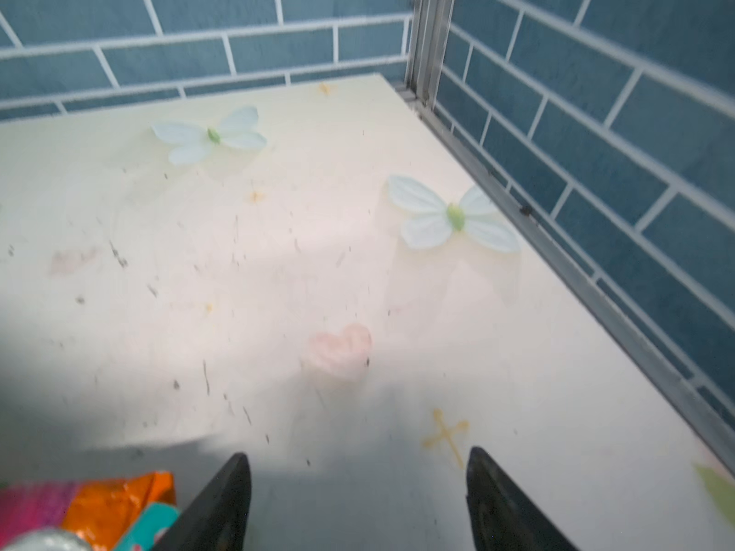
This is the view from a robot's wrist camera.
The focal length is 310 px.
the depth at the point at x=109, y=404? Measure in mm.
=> 145mm
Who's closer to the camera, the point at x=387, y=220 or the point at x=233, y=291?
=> The point at x=233, y=291
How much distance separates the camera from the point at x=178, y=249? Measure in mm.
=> 209mm
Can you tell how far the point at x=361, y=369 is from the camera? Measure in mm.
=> 165mm
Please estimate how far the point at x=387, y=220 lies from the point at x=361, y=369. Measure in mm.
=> 115mm
